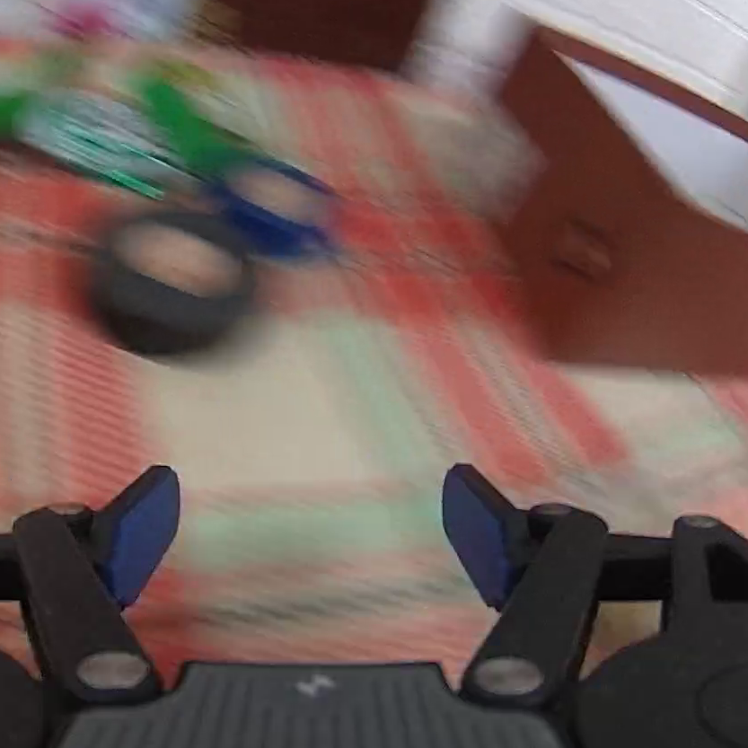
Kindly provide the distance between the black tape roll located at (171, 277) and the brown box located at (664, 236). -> about 0.201 m
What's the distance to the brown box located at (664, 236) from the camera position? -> about 0.249 m
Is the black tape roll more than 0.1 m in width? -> no
